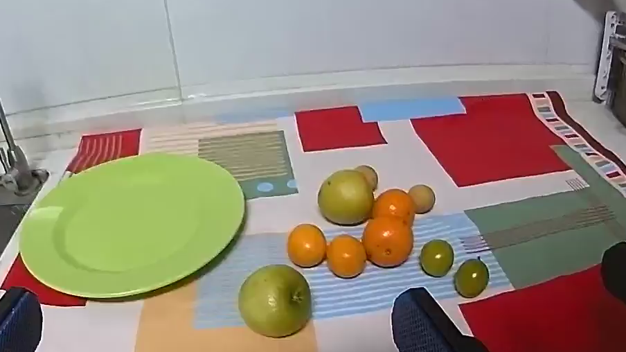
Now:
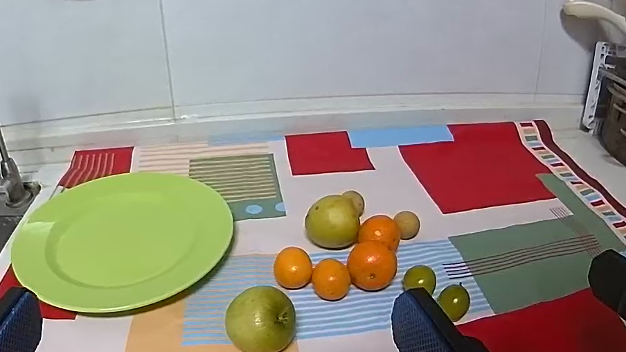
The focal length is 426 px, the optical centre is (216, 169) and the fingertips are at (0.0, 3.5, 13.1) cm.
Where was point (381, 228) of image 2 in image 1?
[395, 202]
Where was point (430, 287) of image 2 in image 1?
[446, 265]
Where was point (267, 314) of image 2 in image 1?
[281, 294]
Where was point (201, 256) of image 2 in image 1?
[211, 237]
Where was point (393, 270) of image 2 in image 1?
[409, 245]
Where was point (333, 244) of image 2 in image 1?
[347, 220]
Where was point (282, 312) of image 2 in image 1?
[296, 292]
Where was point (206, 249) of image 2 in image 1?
[217, 230]
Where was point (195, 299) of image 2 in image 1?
[207, 281]
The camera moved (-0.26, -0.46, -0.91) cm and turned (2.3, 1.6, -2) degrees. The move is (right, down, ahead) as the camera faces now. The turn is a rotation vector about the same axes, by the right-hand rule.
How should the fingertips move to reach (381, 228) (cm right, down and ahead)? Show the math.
In image 1: (395, 202)
Lens distortion: small
Without the rotation = (395, 202) rotated by (-2.3, -1.6, 2) degrees = (380, 225)
Disparity in y = 225 - 228 = -3 px, too small to triangulate
Depth ≈ 35.0 cm
Right of the camera ≈ 14.4 cm
Down from the camera ≈ 5.1 cm
From the fingertips = (right, down, depth) - fingertips = (14.4, 5.1, 35.0) - (0.0, 3.5, 13.1) = (14.4, 1.6, 21.9) cm
Is that point where the fingertips would close? no
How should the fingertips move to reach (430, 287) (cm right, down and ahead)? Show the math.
In image 1: (446, 265)
Lens distortion: too large to triangulate
Depth ≈ 30.4 cm
Right of the camera ≈ 17.3 cm
Down from the camera ≈ 9.6 cm
From the fingertips = (right, down, depth) - fingertips = (17.3, 9.6, 30.4) - (0.0, 3.5, 13.1) = (17.3, 6.1, 17.3) cm
Is that point where the fingertips would close? no
